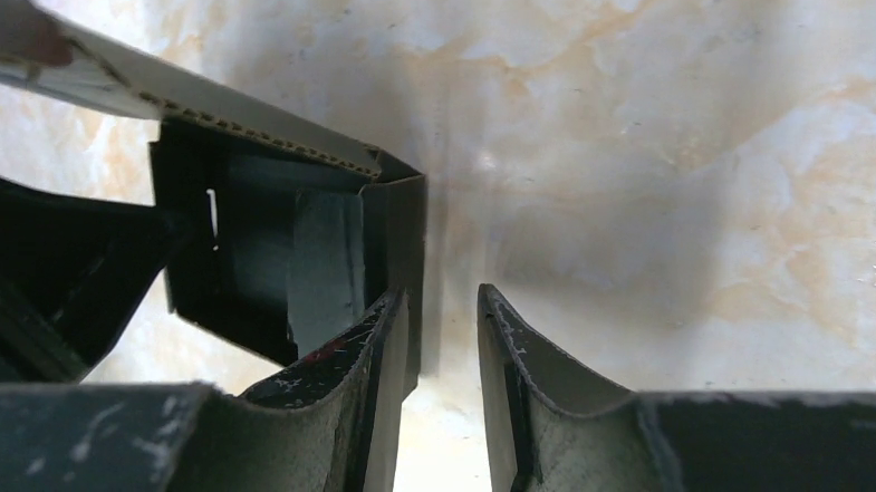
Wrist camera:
The side-to-side move that centers the gripper on the black matte cardboard box blank is 5.0 cm to the left.
The axial distance from the jaws to the black matte cardboard box blank is 3.7 cm.
